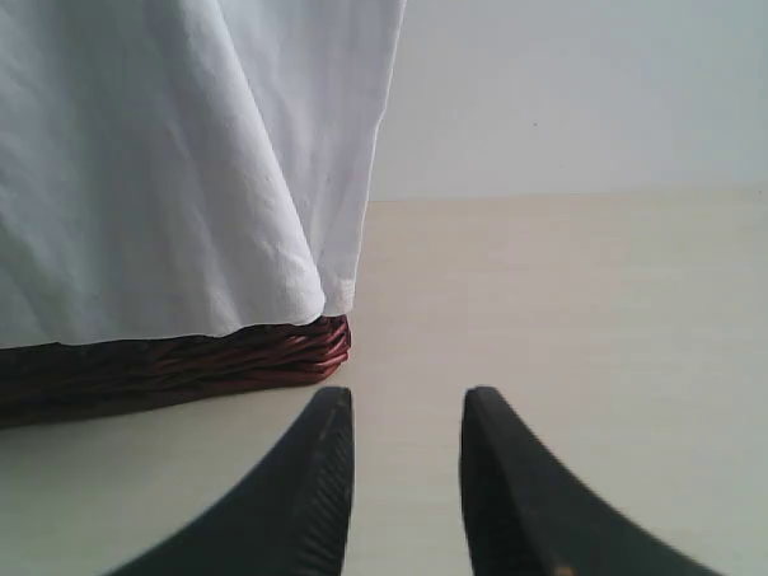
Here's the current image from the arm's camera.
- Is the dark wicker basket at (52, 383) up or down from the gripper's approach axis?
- Down.
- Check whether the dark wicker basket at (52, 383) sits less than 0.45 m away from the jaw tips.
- Yep.
